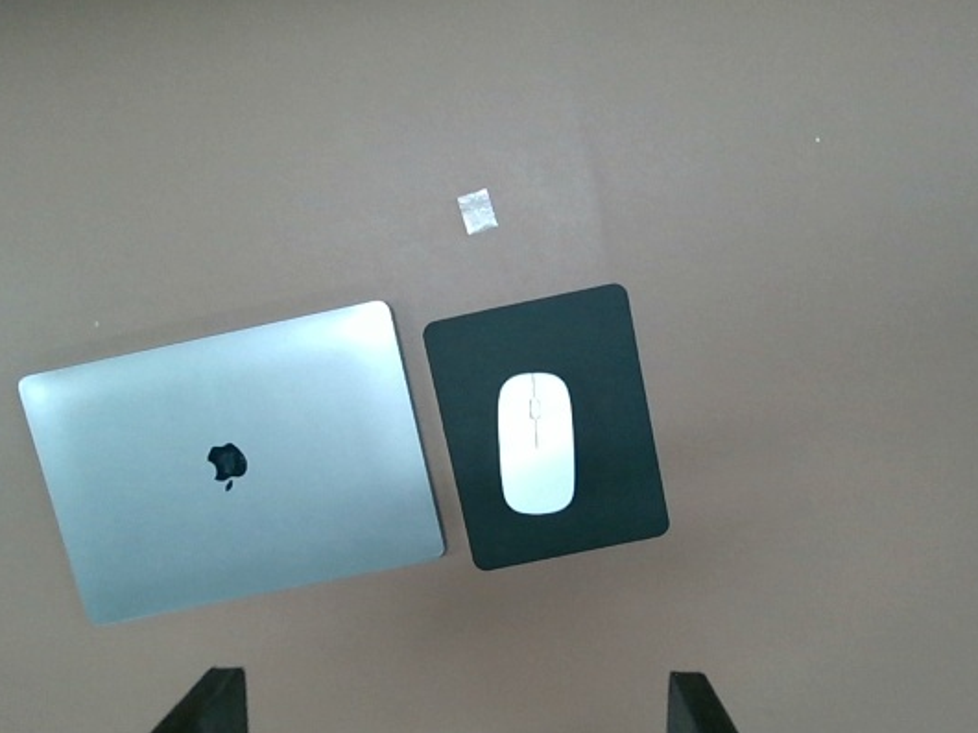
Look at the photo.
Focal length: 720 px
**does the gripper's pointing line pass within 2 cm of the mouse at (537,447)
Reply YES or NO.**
NO

